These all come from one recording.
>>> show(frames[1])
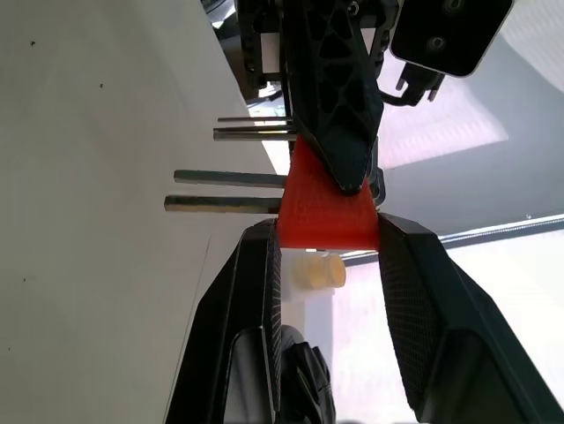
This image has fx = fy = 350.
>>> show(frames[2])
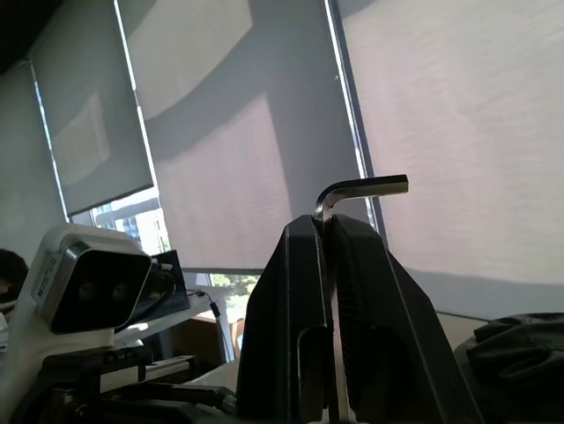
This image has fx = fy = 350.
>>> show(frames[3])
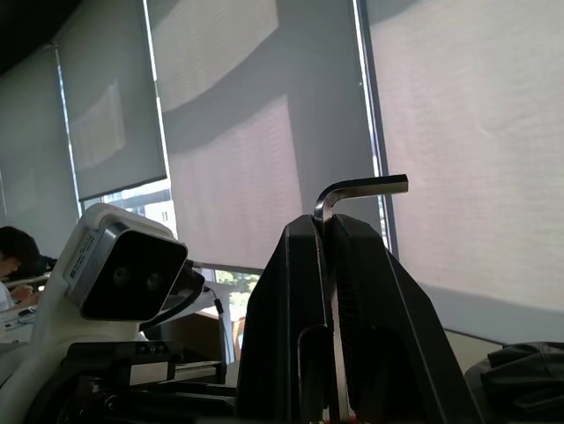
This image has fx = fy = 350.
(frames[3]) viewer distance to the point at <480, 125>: 685 millimeters
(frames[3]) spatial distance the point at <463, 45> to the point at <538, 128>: 215 millimeters
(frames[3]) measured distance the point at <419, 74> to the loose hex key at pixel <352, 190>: 761 millimeters
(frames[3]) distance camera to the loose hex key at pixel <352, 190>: 100 millimeters
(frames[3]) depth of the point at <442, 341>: 61 millimeters
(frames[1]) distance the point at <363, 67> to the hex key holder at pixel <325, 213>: 43 millimeters
